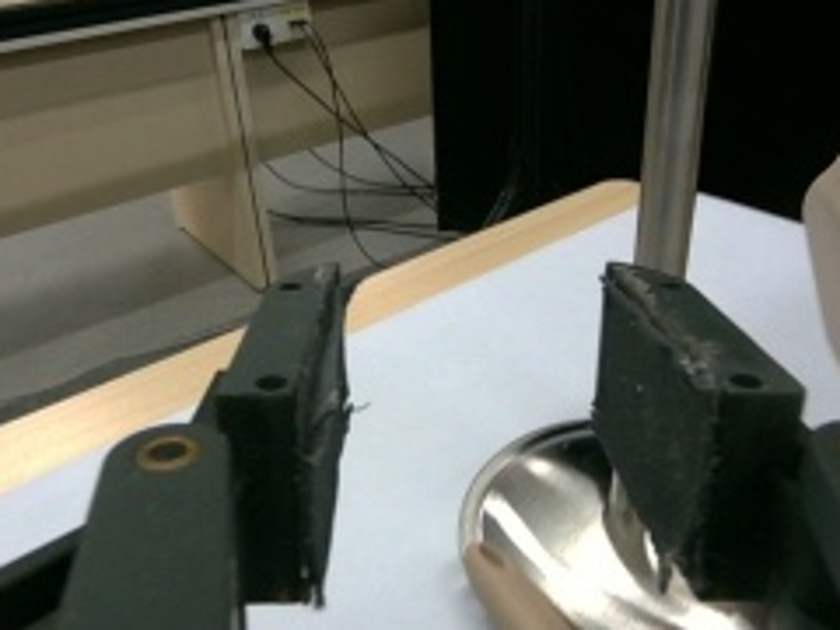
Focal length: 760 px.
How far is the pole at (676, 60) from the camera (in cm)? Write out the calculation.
Actual size ≈ 1.6 cm
Edges: (652, 58), (708, 63)
Size in pixels = √((708 - 652)² + (63 - 58)²) = 56 px
Depth = focal length · actual size / size in pixels = 760 · 1.6 / 56 = 21.7 cm
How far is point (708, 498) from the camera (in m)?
0.074
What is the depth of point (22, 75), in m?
1.376
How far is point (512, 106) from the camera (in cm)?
153.0
